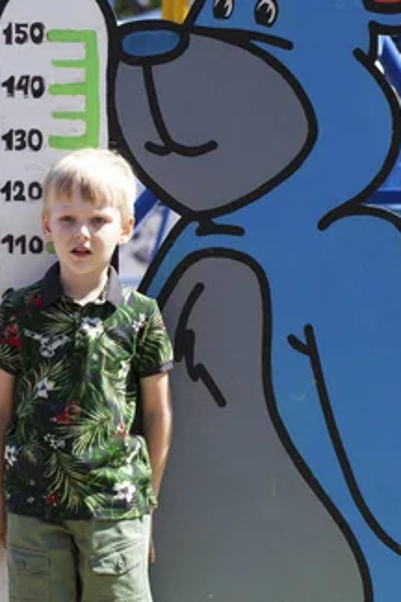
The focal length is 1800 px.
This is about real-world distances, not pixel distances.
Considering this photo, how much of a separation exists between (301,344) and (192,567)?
65cm

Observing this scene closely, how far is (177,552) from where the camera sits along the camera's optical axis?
15.4 feet

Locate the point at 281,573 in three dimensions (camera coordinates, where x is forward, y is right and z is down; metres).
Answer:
(4.69, 0.21, 0.71)

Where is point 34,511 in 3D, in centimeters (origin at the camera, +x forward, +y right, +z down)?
(437, -41, 51)

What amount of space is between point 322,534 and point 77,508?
2.39 feet

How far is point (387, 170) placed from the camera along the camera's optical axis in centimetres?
469

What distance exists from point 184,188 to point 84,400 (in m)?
0.70

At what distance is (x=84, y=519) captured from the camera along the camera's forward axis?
14.2ft

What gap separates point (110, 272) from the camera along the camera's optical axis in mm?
4542

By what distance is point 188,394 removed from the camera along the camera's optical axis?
15.5 feet

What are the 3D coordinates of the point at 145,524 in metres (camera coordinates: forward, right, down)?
(4.47, -0.14, 0.56)

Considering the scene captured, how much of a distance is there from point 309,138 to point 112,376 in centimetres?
85

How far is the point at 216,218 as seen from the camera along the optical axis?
187 inches

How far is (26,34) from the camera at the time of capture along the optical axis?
4.79m

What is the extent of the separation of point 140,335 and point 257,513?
0.61 m

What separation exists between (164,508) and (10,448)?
49 cm

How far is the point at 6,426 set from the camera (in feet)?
14.7

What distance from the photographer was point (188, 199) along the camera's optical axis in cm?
474
